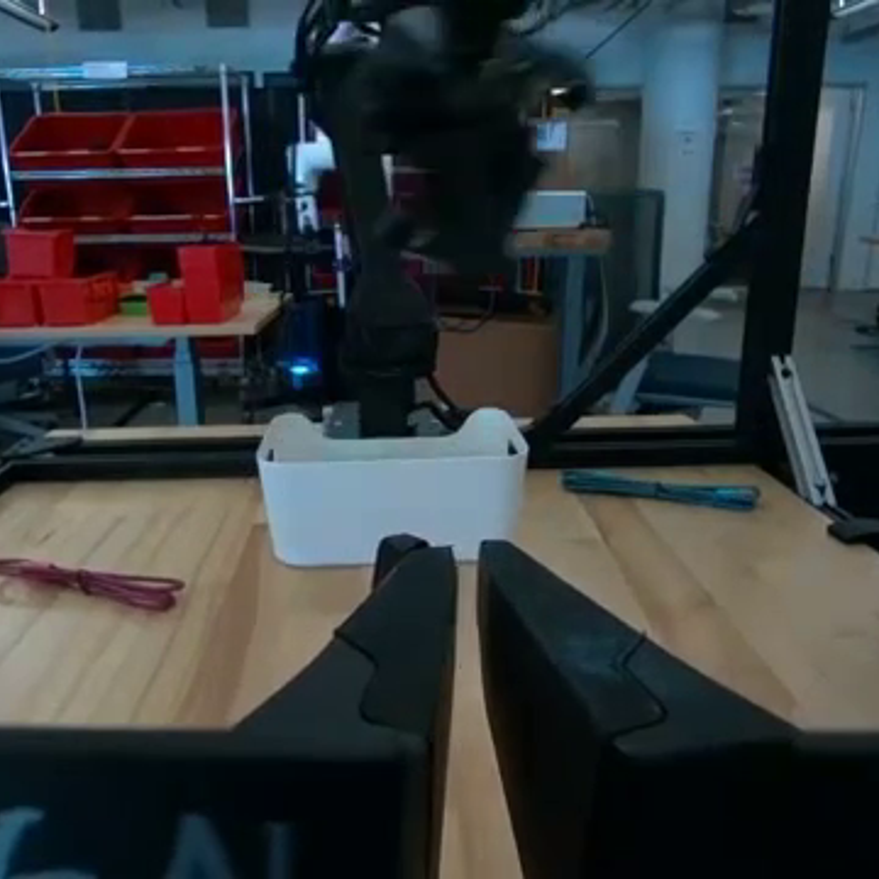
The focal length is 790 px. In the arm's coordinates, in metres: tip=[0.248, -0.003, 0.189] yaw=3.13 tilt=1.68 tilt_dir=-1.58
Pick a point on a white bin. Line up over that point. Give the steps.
White bin: at (389, 484)
Where the gripper would land: below the image
Gap right in the image ≈ -0.026 m
Gap up in the image ≈ 0.426 m
Image right, in the arm's axes = (cos(yaw), sin(yaw)) = (cos(3.13), sin(3.13)) = (-1.000, 0.012)
Image up, in the arm's axes = (-sin(yaw), cos(yaw)) = (-0.012, -1.000)
Move = gap right × image right + gap up × image up = -0.026 × (-1.000, 0.012) + 0.426 × (-0.012, -1.000) = (0.021, -0.426) m
Target = tip + move = (0.248, -0.003) + (0.021, -0.426) = (0.269, -0.429) m
Length of the move = √(0.021² + (-0.426)²) = 0.427 m
Lined up to begin with (within 0.02 m)? 0.427 ≥ 0.02, so no
